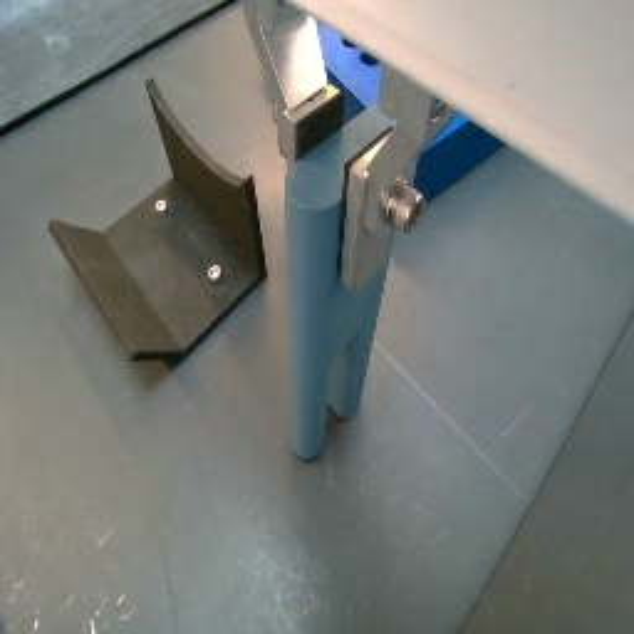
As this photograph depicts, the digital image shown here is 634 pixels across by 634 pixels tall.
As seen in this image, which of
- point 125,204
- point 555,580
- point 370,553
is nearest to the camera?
point 555,580

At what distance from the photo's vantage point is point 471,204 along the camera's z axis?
1.082 ft

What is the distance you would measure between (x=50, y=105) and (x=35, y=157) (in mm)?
61

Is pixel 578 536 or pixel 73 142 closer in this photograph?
pixel 578 536

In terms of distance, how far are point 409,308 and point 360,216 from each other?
0.178 metres

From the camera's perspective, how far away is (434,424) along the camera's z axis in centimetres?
24.9

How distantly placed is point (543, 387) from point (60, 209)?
1.315ft

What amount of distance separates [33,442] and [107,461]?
0.175ft

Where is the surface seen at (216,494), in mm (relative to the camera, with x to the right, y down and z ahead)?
(-56, 79, 234)

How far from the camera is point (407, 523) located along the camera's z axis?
8.83 inches

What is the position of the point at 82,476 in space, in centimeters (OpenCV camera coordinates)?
(-14.2, 7.4, 24.0)

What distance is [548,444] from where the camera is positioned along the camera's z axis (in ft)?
0.793

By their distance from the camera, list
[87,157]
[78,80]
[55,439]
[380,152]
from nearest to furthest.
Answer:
[380,152], [55,439], [87,157], [78,80]

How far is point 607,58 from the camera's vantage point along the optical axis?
5.4 centimetres

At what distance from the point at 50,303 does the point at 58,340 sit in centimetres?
3.0

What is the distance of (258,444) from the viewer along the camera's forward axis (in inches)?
9.71

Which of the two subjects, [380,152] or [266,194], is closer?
[380,152]

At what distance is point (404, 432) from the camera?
0.248 meters

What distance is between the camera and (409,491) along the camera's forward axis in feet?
0.761

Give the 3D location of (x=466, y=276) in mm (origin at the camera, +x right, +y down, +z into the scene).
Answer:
(121, -25, 298)

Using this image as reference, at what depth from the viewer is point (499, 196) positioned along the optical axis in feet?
1.092

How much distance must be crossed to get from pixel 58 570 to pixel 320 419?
16.3 cm

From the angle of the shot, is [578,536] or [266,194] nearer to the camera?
[578,536]
